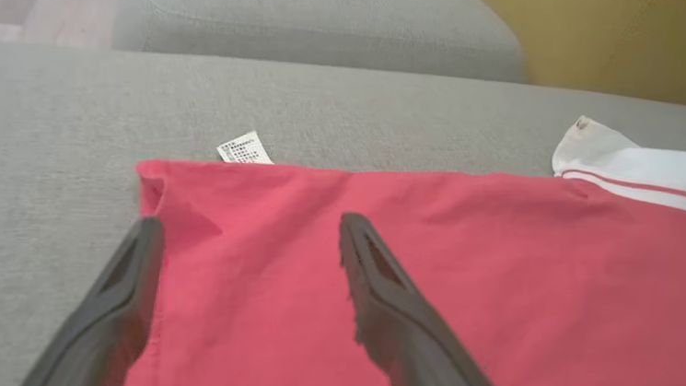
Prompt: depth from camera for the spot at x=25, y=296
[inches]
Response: 6.4 in

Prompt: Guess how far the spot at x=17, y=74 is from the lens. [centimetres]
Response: 27.0 cm

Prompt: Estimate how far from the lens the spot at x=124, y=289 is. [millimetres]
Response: 74 mm

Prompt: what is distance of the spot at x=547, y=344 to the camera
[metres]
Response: 0.226 m

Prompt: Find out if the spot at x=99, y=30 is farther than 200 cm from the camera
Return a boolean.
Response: false

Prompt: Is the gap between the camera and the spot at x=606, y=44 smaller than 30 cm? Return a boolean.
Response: false

